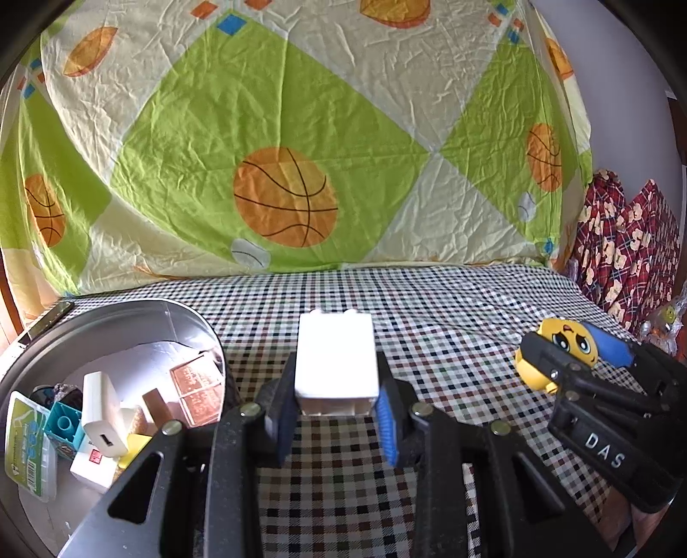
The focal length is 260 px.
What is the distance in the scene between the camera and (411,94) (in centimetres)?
31.3

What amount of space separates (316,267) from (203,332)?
0.263 metres

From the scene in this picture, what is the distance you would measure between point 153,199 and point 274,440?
16.55 inches

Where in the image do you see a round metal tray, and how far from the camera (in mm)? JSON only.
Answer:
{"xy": [129, 313], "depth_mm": 219}

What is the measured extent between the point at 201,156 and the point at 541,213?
2.174ft

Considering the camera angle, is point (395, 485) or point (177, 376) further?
point (177, 376)

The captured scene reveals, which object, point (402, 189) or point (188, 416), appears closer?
point (188, 416)

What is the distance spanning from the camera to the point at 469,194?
0.405m

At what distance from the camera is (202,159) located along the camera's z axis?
30.9cm

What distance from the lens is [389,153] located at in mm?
356

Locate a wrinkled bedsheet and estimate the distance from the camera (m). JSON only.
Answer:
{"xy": [275, 129], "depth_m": 0.311}

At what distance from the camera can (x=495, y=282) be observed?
1.334ft

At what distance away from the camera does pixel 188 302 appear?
351mm

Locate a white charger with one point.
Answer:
(103, 412)

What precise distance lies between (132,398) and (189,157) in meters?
0.325

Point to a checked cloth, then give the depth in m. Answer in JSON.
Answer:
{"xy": [430, 309], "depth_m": 0.339}

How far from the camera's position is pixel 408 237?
1.421ft

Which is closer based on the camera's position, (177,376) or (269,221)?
(177,376)

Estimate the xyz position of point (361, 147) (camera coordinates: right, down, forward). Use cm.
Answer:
(3.8, -21.6, 34.6)

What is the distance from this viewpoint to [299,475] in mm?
143

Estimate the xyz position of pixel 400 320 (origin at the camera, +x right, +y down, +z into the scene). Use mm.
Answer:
(80, 33, 315)
